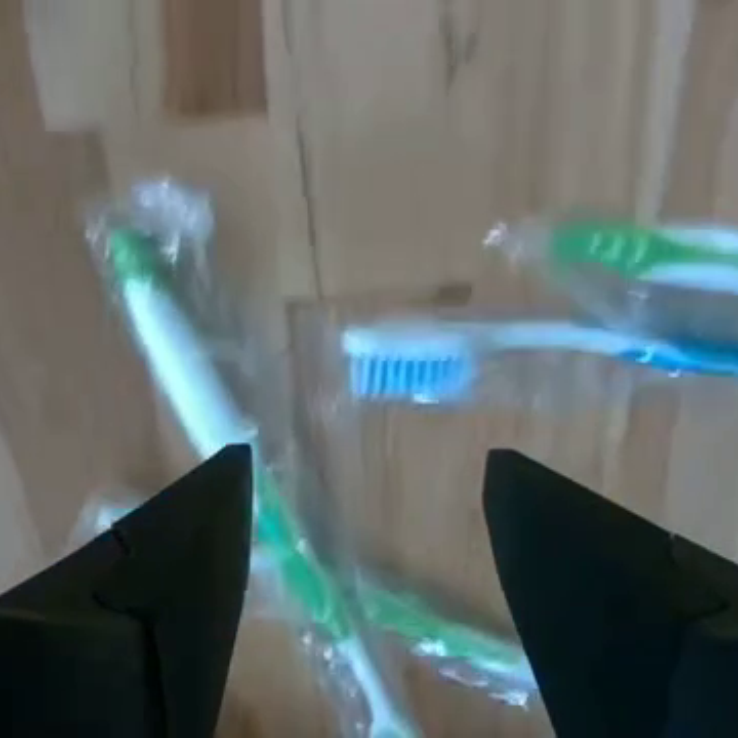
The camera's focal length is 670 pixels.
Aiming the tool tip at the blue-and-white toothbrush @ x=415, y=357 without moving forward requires 1.4 cm right and 0.5 cm up.
